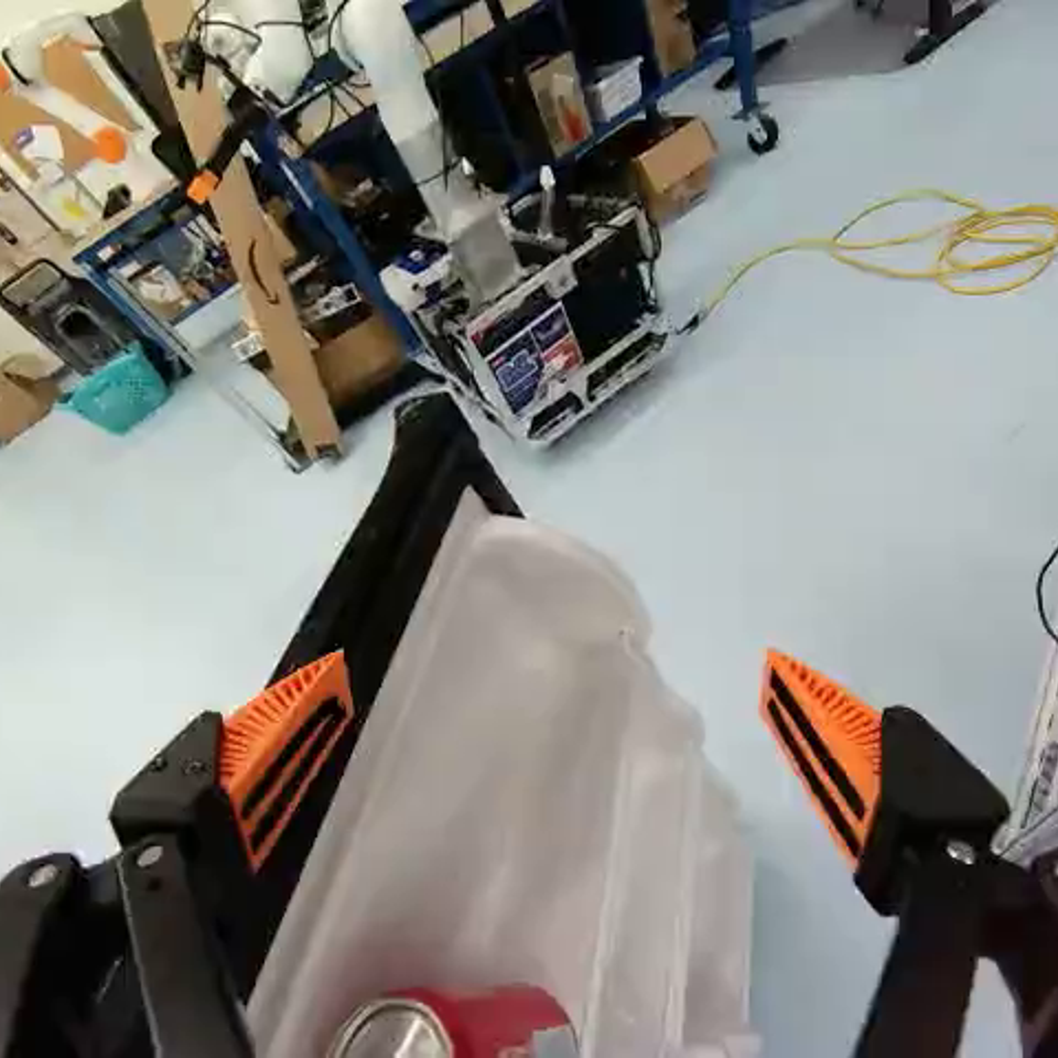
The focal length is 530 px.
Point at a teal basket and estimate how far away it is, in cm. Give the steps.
Location: (124, 391)
Edges: (89, 418), (152, 370)
Apparent size = √((152 − 89)² + (418 − 370)²) = 79 px
Physical size ≈ 46.2 cm
Distance from the camera = focal length × physical size ÷ apparent size = 530 × 46.2 ÷ 79 = 309.9 cm
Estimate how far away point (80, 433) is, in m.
3.86
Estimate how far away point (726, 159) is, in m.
2.29
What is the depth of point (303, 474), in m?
2.06
